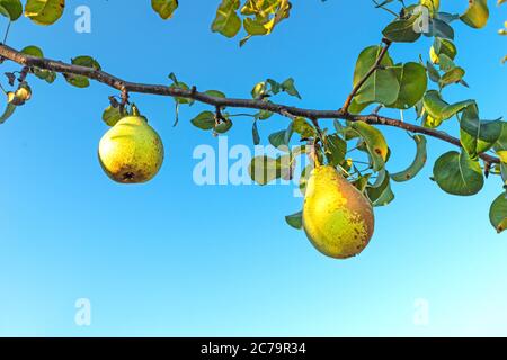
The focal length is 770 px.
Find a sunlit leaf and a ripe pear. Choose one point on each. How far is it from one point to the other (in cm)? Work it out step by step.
Sunlit leaf: pixel (459, 173), depth: about 78.1 cm
Ripe pear: pixel (336, 214), depth: about 73.7 cm
Gap in the image plane: about 13.4 cm
Depth gap = 78.1 - 73.7 = 4.4 cm
Straight-line distance = sqrt(gap in the image plane^2 + depth gap^2) = sqrt(13.4^2 + 4.4^2) = 14.1 cm
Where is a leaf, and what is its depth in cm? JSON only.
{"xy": [377, 80], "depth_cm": 77.5}
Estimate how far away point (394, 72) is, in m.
0.778
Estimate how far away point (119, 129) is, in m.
0.775
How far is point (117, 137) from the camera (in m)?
0.768
